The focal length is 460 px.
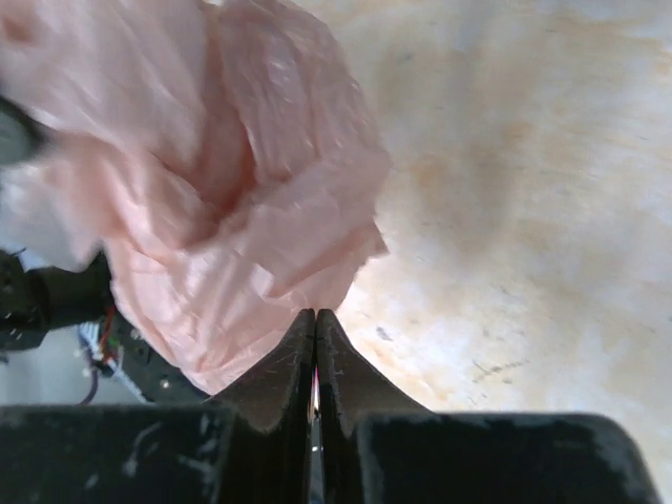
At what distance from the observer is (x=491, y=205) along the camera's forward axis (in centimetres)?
22.8

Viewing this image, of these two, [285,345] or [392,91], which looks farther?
[392,91]

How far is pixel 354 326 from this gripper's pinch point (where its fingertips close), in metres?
0.142

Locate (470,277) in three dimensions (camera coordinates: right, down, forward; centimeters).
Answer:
(7.0, 1.4, 23.9)

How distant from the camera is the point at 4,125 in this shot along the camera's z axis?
11.7 cm

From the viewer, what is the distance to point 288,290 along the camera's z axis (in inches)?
6.11

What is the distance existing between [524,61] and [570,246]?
8.8 cm

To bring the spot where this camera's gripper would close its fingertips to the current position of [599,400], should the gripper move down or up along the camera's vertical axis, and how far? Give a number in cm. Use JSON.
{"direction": "down", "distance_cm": 4.7}

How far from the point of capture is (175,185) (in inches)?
5.69

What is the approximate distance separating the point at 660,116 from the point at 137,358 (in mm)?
441

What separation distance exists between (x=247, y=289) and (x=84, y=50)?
0.083m

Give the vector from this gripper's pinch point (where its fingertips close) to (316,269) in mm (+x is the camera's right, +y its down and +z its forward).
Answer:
(-1, -15, 10)

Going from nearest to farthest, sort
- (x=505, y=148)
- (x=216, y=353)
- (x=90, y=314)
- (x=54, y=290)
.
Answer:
(x=216, y=353) → (x=505, y=148) → (x=54, y=290) → (x=90, y=314)

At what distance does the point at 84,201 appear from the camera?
0.141m

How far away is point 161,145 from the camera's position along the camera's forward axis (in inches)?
5.42

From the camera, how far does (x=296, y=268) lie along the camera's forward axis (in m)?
0.154

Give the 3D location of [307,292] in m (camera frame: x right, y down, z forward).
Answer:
(-0.010, 0.014, 0.159)

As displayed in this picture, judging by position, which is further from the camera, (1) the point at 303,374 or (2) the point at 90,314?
(2) the point at 90,314

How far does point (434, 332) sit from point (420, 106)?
0.124 m

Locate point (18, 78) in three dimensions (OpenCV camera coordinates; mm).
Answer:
(-85, -46, 118)

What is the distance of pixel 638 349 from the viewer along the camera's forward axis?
0.197 m

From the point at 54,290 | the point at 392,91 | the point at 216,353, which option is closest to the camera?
the point at 216,353

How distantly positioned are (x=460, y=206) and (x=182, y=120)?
0.151m

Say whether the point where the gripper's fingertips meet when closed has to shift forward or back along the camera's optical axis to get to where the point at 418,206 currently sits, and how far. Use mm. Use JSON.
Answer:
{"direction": "forward", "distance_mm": 103}

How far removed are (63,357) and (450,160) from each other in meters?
0.543

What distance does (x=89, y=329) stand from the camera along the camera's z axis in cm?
50.1

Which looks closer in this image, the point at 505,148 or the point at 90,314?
the point at 505,148
